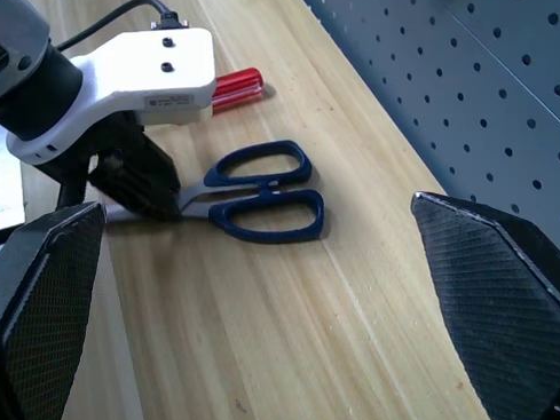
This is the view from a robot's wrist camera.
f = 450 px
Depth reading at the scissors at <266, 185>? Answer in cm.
31.3 cm
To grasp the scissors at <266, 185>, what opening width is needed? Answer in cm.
9.2 cm
